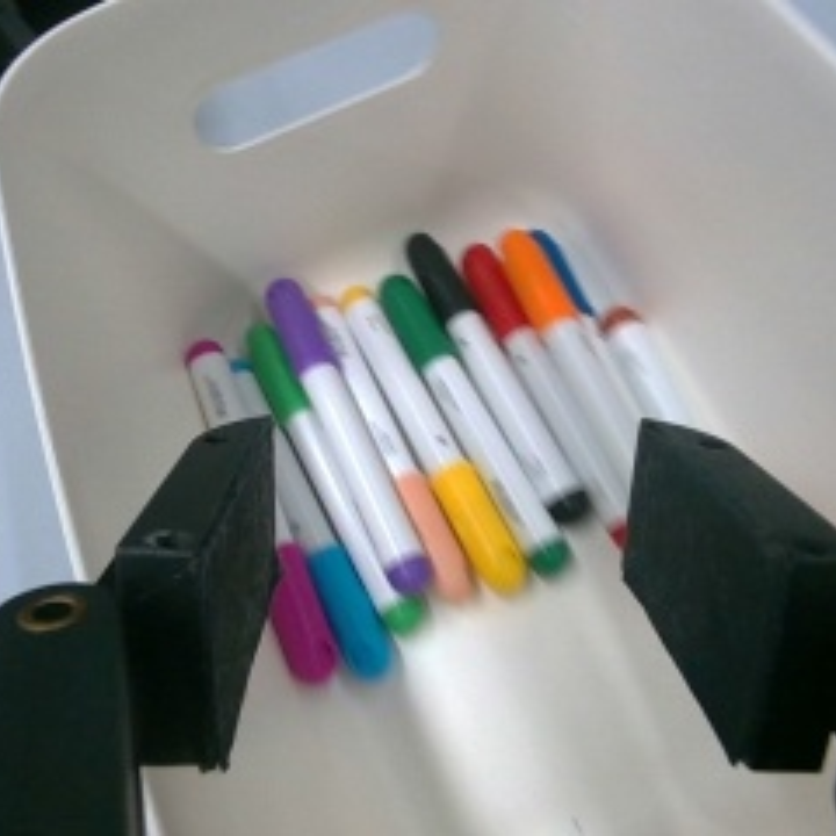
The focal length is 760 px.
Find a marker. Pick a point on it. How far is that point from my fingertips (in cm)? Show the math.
Where the fingertips would meet: pixel (439, 462), depth: about 11.2 cm
Marker: pixel (423, 339), depth: about 28.8 cm
Ahead = object depth - fingertip depth = 28.8 - 11.2 = 17.6 cm
Right of the fingertips: about 0.8 cm
Down from the fingertips: about -3.6 cm
Distance = sqrt(ahead^2 + right^2 + down^2) = sqrt(17.6^2 + 0.8^2 + (-3.6)^2) = 18.0 cm
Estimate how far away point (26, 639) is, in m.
0.06
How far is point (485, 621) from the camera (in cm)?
26.0
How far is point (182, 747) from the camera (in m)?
0.07
